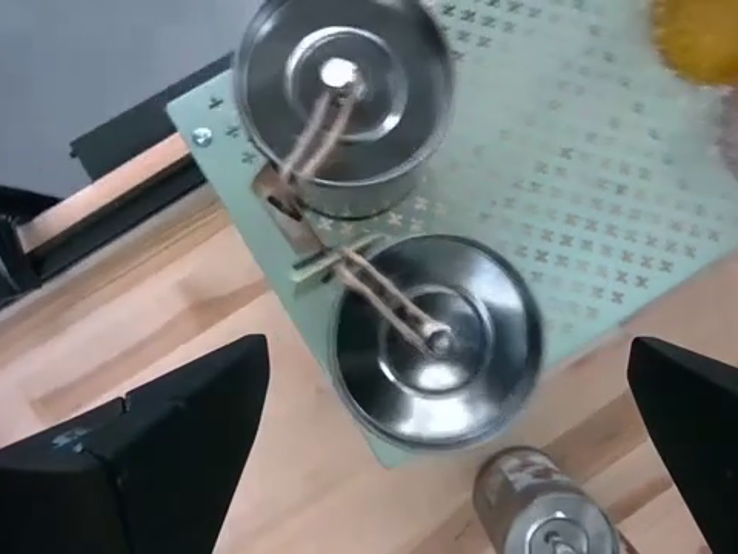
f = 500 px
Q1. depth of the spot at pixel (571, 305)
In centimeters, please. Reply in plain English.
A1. The range from the camera to the spot at pixel (571, 305) is 25.6 cm.

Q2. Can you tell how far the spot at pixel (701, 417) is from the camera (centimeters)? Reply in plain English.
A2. The spot at pixel (701, 417) appears at a camera distance of 8.0 cm.

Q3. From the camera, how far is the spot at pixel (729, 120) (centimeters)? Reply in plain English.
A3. Along the camera's viewing axis, the spot at pixel (729, 120) is 25.2 cm out.

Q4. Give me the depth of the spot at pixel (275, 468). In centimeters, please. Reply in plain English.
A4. The distance between the camera and the spot at pixel (275, 468) comes out to 39.0 cm.

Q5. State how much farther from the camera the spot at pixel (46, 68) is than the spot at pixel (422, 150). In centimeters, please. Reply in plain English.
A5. Relative to the camera, the spot at pixel (46, 68) is deeper than the spot at pixel (422, 150) by 105.7 cm.

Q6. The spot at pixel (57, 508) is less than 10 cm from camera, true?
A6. Yes

